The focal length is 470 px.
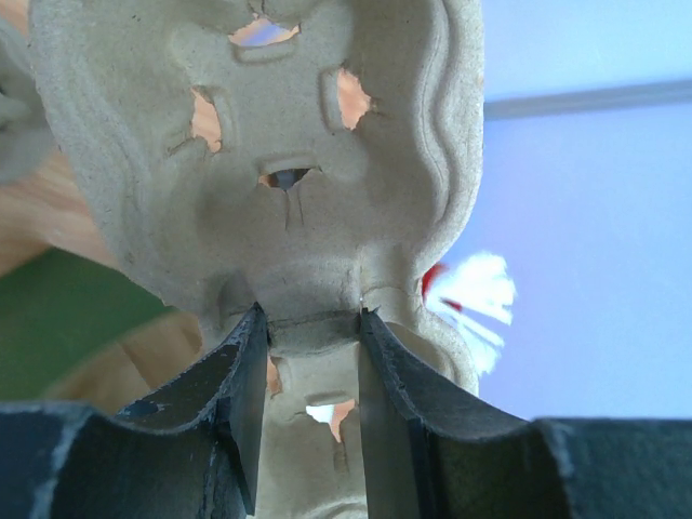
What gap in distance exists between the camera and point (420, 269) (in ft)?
0.461

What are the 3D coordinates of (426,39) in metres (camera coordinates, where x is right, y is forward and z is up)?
(0.019, 0.111, 0.052)

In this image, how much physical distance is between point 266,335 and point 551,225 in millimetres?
832

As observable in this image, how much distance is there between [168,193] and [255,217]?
0.092 feet

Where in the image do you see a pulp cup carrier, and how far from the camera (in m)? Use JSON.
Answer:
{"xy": [284, 141], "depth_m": 0.141}

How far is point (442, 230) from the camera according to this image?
0.435 ft

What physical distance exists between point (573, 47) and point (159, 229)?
803 mm

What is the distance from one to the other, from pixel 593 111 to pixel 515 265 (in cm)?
30.2

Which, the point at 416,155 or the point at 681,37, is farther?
the point at 681,37

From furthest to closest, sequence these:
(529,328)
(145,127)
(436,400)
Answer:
1. (529,328)
2. (145,127)
3. (436,400)

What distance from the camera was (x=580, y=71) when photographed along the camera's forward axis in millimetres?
799

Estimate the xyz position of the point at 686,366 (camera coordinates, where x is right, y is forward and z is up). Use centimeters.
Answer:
(48.2, 68.6, -15.2)

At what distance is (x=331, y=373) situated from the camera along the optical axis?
6.41 inches

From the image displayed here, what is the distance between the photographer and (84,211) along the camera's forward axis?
0.432m

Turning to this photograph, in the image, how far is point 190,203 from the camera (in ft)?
0.436

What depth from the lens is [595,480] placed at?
0.107 feet

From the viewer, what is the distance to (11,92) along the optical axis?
0.343 m

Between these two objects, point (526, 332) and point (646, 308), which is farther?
point (526, 332)
